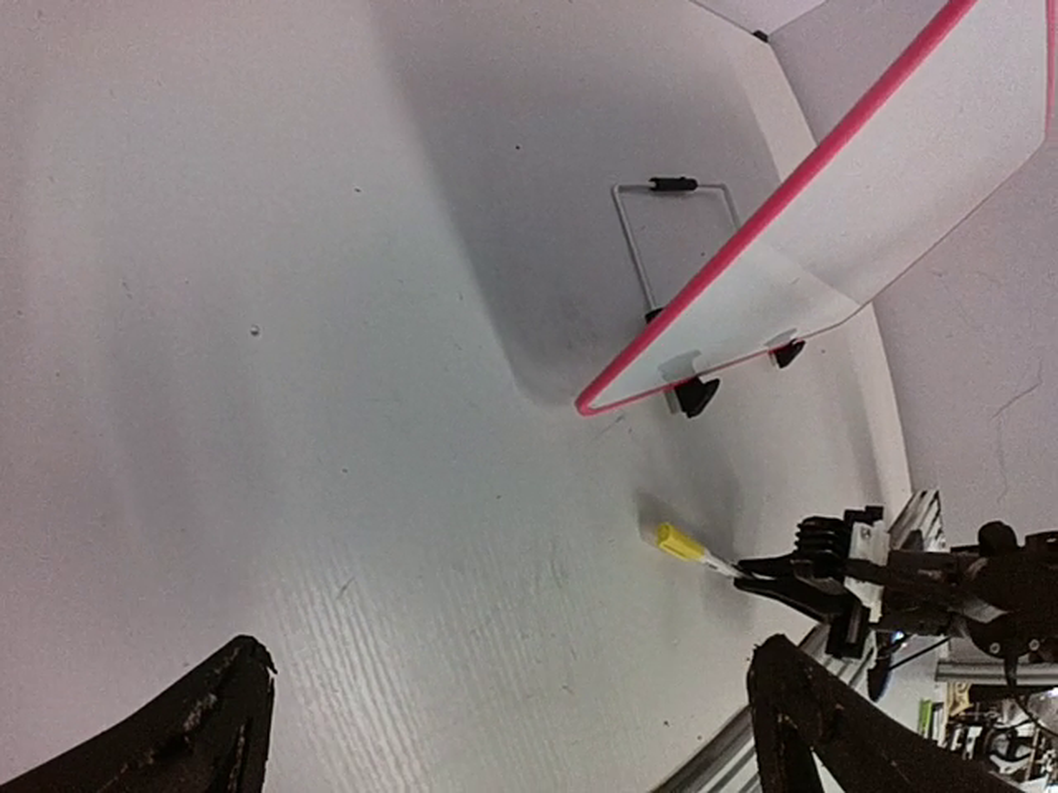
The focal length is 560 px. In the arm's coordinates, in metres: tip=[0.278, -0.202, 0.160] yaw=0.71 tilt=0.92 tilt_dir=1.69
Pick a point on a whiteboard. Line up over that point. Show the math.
Whiteboard: at (956, 114)
Spot straight below the gripper: (296, 591)
Offset right in the picture ≈ 0.166 m
Offset up in the picture ≈ 0.181 m
Picture right, in the arm's axes = (cos(yaw), sin(yaw)) = (cos(0.71), sin(0.71)) = (0.758, 0.652)
Picture up, in the arm's axes = (-sin(yaw), cos(yaw)) = (-0.652, 0.758)
Move = offset right × picture right + offset up × picture up = 0.166 × (0.758, 0.652) + 0.181 × (-0.652, 0.758) = (0.008, 0.245) m
New position = tip + move = (0.278, -0.202) + (0.008, 0.245) = (0.286, 0.043) m
Distance to move = √(0.008² + 0.245²) = 0.245 m
Lined up before the move (within 0.02 m)? 0.245 ≥ 0.02, so no
